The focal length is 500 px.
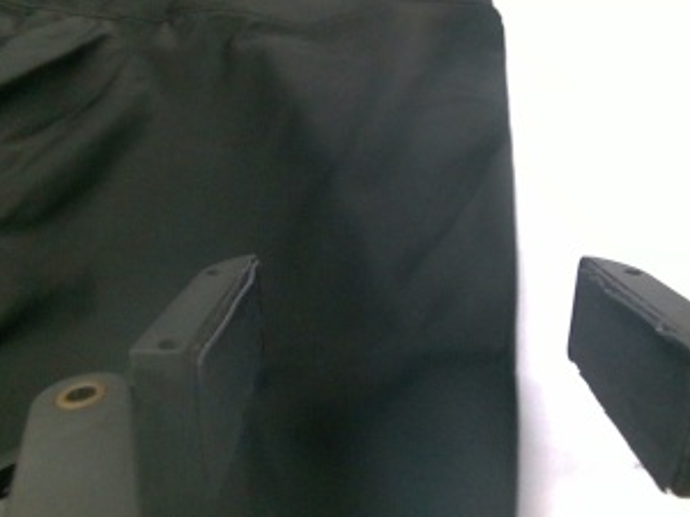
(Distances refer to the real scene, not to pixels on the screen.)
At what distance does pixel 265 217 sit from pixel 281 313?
0.147 feet

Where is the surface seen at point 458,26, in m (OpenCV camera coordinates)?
(0.047, -0.096, 0.202)

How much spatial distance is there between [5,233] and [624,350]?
19.5cm

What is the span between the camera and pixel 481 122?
17.9 cm

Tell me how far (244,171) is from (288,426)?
3.89 inches

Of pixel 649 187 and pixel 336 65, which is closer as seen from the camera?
pixel 649 187

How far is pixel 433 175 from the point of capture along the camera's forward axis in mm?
169

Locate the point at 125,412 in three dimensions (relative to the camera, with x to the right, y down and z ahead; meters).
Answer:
(-0.027, 0.019, 0.062)

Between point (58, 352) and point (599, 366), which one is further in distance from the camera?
point (58, 352)

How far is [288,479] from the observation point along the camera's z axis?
0.360 ft

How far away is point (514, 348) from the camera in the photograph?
13.8cm

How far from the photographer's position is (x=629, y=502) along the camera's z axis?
0.116 meters

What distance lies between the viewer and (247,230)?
171mm

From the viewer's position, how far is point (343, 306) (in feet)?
0.437

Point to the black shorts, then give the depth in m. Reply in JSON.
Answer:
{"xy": [231, 189], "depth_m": 0.180}

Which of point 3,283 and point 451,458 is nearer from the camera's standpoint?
point 451,458

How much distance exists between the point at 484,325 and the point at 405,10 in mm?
141

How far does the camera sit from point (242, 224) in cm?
17.3
